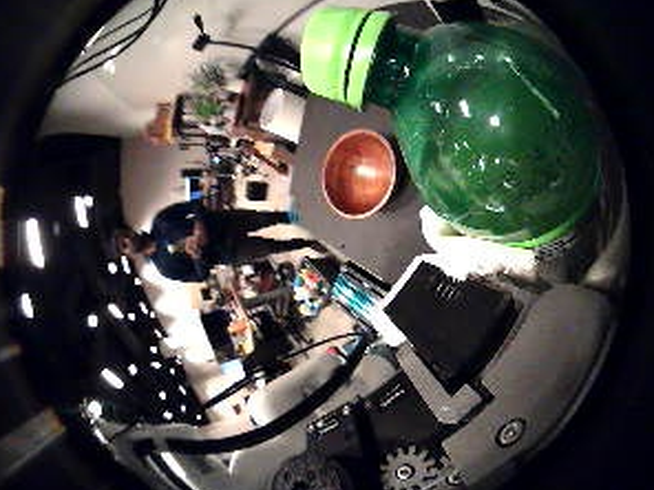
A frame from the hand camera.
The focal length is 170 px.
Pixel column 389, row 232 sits 15.6 inches from the camera.
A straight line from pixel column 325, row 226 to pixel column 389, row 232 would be 9.1 inches long.
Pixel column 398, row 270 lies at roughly 15.4 inches from the camera.
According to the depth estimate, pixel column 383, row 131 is 13.9 inches from the camera.
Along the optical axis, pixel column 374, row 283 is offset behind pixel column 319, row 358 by 8.5 inches.
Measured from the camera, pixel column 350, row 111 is 16.1 inches away.
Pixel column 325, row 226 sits 22.2 inches from the camera.
